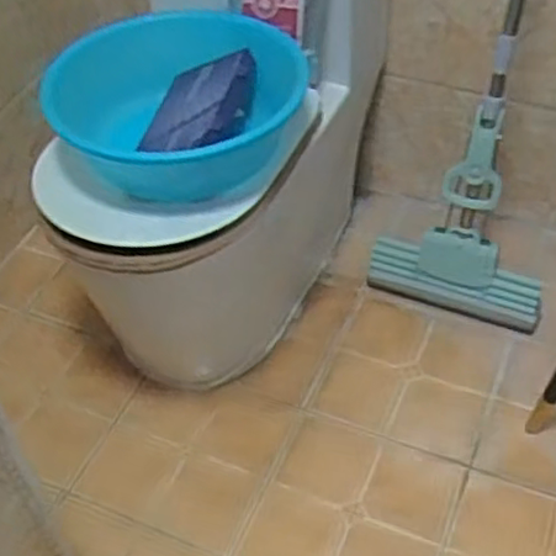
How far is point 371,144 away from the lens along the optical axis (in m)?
1.584

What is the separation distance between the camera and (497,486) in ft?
4.217

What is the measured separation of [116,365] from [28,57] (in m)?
0.583

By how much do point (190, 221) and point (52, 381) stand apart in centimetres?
51.7

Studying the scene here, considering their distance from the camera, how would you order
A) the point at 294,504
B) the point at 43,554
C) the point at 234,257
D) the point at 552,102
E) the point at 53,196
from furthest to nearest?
1. the point at 234,257
2. the point at 552,102
3. the point at 294,504
4. the point at 53,196
5. the point at 43,554

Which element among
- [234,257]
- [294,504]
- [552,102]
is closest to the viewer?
[294,504]

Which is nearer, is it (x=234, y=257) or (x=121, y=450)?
(x=121, y=450)

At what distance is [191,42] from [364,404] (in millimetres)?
670

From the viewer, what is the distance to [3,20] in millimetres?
1382

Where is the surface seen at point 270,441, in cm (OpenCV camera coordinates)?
(-1.3, 28.5, 136.6)

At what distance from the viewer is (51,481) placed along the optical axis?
1275 mm

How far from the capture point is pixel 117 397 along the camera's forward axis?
1.414m

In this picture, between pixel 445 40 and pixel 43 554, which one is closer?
pixel 43 554

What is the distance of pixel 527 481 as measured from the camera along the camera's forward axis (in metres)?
1.286

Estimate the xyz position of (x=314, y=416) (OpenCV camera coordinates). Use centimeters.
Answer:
(6.5, 24.2, 137.9)

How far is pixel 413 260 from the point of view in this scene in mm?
1499

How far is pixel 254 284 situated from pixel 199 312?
12.6 cm

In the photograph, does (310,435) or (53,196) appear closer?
(53,196)

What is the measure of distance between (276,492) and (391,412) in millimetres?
252

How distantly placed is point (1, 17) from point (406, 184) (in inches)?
32.25

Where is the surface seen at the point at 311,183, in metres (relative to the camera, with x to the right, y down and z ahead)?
(0.064, -0.182, 1.530)

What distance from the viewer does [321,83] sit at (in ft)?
4.352

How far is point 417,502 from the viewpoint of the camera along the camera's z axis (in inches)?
49.79
